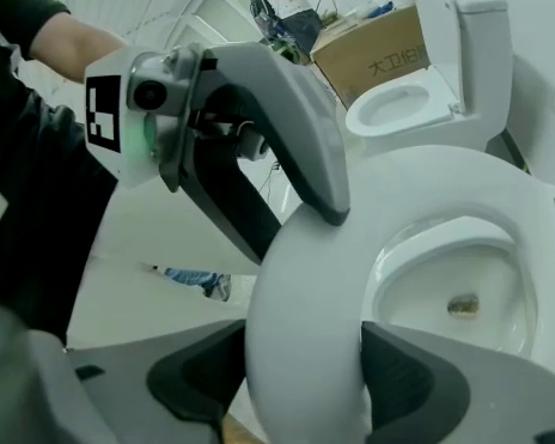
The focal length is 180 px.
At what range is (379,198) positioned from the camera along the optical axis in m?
0.080

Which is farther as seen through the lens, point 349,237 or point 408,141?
point 408,141

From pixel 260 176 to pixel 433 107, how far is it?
67.01 inches

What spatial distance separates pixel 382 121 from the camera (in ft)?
2.135

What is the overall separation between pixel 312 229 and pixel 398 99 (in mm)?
919

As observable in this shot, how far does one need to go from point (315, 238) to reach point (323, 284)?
2.1 centimetres

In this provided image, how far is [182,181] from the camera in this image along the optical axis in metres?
0.122

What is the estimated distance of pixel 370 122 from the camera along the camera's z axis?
679 mm

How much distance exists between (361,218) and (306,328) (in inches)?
2.23

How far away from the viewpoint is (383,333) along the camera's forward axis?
61mm

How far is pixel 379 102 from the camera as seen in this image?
0.662 meters

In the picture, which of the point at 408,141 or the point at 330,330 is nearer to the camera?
the point at 330,330

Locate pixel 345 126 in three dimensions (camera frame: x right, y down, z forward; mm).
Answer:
(521, -780, 1303)

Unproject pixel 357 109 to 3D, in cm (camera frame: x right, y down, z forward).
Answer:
(33.2, -50.1, 67.8)

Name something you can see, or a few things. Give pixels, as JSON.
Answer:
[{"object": "bowl", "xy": [456, 284]}]

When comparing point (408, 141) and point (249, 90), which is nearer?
point (249, 90)

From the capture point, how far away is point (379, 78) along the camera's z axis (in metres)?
0.718

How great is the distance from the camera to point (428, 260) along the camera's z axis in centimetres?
33.9
